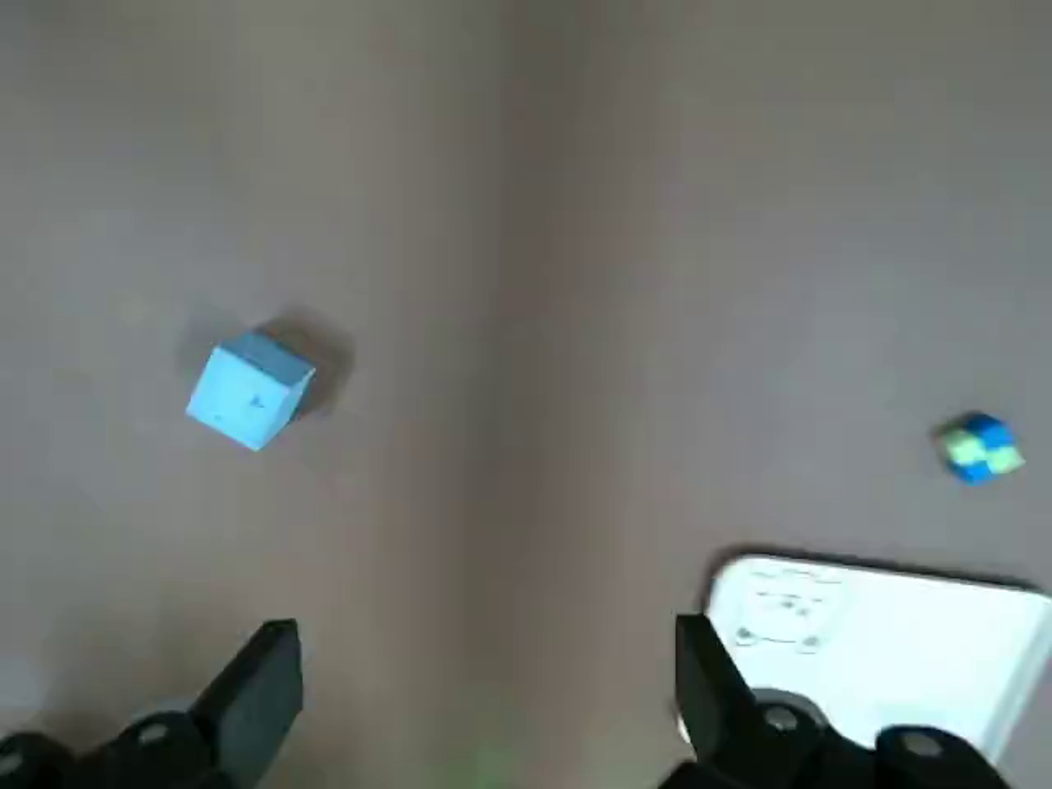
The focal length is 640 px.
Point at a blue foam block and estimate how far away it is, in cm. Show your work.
Location: (247, 392)
Edges: (224, 434), (276, 341)
Apparent size = sqrt((276 - 224)**2 + (434 - 341)**2) = 107 px
Actual size ~ 8.0 cm
Depth = focal length * actual size / apparent size = 640 * 8.0 / 107 = 47.9 cm
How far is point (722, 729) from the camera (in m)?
0.11
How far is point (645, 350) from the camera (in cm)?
49.3
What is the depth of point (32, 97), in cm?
44.3
